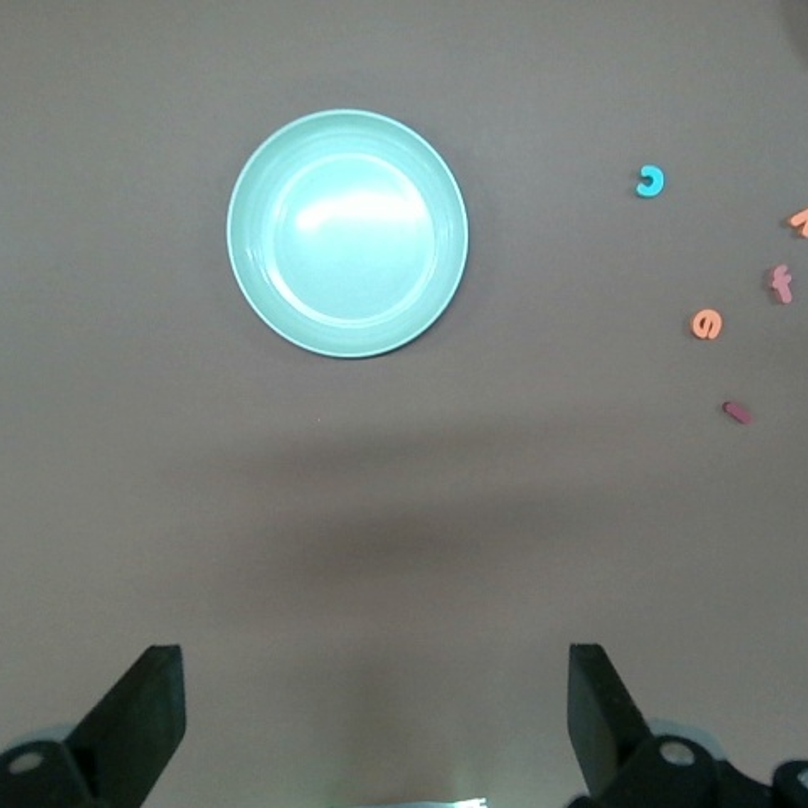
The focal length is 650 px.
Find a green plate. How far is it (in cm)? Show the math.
Location: (349, 233)
Edges: (348, 110), (348, 359)
Apparent span = 359 − 110 = 249 px
Physical span ≈ 20.0 cm
Distance from the camera = focal length × physical span ÷ apparent span = 650 × 20.0 ÷ 249 = 52.2 cm
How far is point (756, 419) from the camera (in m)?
0.596
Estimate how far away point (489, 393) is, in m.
0.586
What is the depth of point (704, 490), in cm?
60.8
